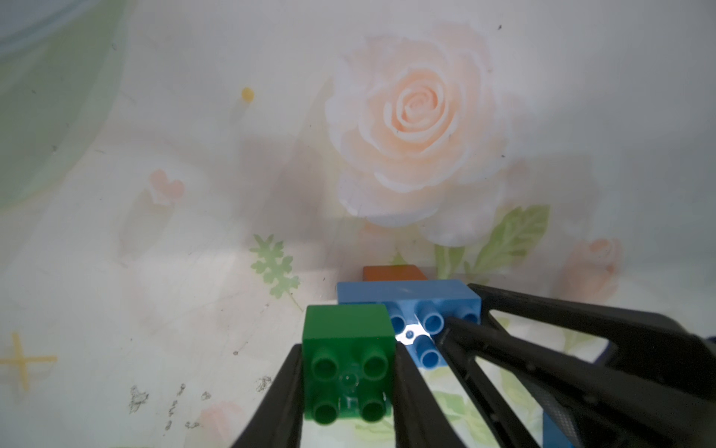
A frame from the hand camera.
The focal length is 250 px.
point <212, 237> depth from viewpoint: 136 millimeters
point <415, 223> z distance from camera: 147 millimeters
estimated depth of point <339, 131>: 135 millimeters
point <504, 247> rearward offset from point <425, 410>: 97 millimeters
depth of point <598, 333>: 109 millimeters
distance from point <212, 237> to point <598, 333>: 188 millimeters
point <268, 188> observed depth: 135 millimeters
